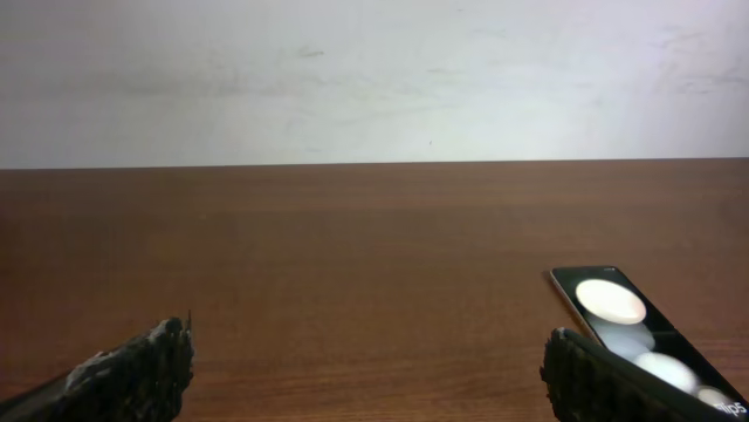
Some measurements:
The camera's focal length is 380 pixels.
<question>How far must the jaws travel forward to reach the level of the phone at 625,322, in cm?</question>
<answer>17.9 centimeters</answer>
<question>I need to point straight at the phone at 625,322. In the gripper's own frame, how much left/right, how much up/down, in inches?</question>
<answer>right 8.5 inches and down 6.1 inches</answer>
